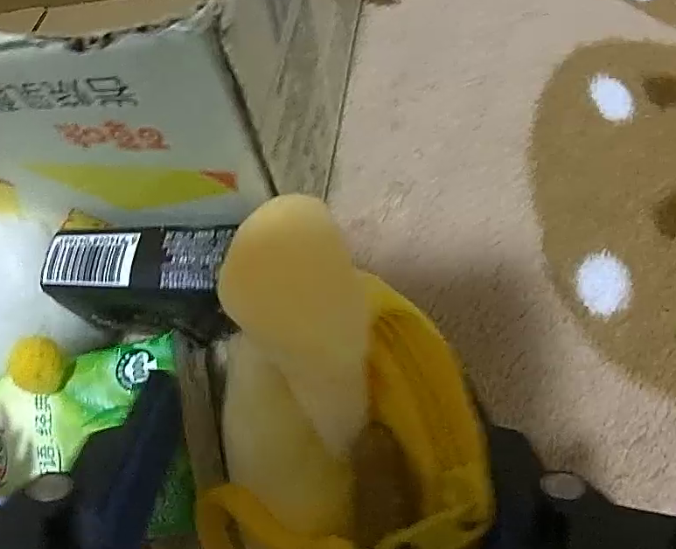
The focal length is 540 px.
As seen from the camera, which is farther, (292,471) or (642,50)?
(642,50)

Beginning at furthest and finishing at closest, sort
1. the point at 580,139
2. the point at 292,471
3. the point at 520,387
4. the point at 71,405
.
the point at 580,139
the point at 520,387
the point at 71,405
the point at 292,471

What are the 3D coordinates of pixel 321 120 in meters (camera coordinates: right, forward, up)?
(-0.005, 0.157, 0.046)

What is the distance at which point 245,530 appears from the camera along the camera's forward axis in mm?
92

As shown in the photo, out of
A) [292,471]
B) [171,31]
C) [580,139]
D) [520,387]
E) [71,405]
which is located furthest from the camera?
[580,139]

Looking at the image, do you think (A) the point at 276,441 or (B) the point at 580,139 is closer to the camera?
(A) the point at 276,441

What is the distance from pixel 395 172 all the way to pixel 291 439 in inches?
4.44

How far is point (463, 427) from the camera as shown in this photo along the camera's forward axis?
0.09 metres

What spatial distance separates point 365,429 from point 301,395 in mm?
13

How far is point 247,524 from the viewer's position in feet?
0.29

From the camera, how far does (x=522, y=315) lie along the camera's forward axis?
0.525 feet

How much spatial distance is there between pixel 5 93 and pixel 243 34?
1.97 inches

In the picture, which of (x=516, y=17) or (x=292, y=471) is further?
(x=516, y=17)

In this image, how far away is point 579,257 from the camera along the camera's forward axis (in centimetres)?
16.5

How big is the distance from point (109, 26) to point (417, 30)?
0.480 feet

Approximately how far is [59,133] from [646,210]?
0.597 ft

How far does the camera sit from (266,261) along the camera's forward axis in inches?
3.42

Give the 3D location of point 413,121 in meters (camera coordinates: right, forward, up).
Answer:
(0.028, 0.189, 0.055)

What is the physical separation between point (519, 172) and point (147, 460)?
0.488 ft

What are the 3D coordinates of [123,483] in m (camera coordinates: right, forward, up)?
(-0.035, 0.079, -0.035)

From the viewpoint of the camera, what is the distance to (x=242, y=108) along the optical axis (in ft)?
0.29

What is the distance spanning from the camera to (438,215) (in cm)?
17.4

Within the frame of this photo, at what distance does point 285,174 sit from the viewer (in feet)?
0.40
